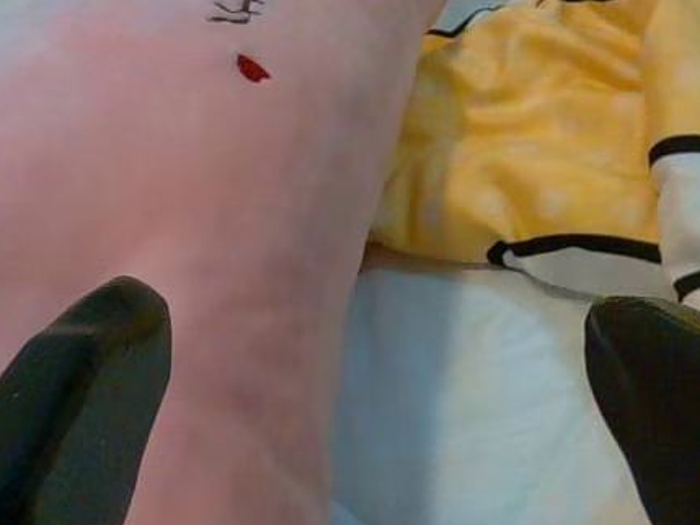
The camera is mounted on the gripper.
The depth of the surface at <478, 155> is 0.259m.
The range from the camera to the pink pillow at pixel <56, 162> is 0.173m.
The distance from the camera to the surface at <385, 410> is 0.236m.
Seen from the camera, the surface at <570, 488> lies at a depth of 0.199m.
